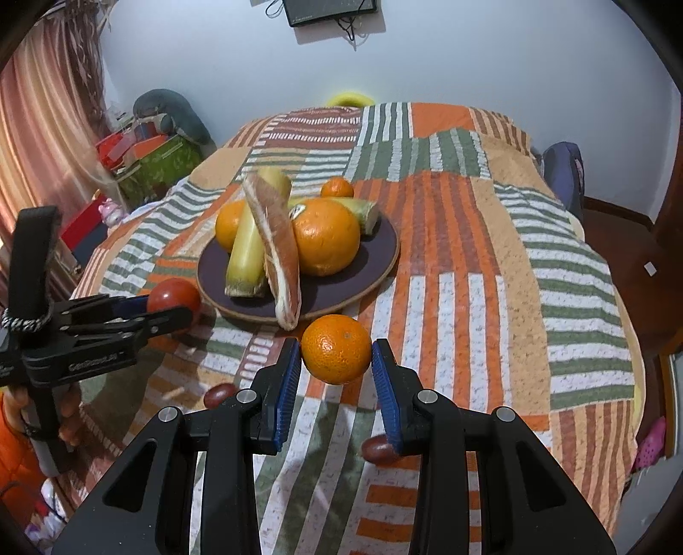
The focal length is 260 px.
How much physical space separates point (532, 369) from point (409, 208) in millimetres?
202

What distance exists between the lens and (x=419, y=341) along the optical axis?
173 mm

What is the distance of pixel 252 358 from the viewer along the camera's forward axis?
18.5cm

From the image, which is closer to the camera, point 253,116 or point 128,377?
point 128,377

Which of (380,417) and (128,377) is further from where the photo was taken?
(128,377)

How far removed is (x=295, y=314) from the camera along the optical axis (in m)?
0.165

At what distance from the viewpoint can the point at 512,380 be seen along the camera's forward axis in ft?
0.453

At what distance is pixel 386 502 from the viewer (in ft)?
0.354

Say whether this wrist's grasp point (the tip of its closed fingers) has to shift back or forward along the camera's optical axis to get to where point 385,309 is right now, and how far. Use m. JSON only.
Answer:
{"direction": "forward", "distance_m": 0.064}

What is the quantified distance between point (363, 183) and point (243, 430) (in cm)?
33.5

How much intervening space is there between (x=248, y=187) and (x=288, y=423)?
133mm

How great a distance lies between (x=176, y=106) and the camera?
1061 millimetres

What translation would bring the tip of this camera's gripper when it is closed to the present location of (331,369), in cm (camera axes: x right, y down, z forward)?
(-0.2, 0.0, -2.1)

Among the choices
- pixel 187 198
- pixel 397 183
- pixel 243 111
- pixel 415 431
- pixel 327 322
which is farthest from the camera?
pixel 243 111

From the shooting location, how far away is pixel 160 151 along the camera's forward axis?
112.9 cm

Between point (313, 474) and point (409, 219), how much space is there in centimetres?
24.0

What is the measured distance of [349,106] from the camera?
1.048 metres

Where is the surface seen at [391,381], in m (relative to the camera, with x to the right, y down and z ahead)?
(0.020, 0.035, 0.088)

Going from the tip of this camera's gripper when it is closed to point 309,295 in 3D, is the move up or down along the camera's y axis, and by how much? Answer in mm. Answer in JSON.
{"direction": "up", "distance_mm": 27}

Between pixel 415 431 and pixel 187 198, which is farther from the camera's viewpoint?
pixel 187 198

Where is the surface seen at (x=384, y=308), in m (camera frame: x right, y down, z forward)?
(0.037, 0.019, 0.194)

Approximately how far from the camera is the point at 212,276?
224 mm

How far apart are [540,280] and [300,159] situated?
1.328 ft

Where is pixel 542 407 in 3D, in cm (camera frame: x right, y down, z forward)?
(13.8, 8.2, 11.9)

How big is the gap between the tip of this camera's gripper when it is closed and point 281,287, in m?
0.053

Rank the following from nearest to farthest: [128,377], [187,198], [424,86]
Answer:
[128,377] → [187,198] → [424,86]

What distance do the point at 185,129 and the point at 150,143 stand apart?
8.99 inches
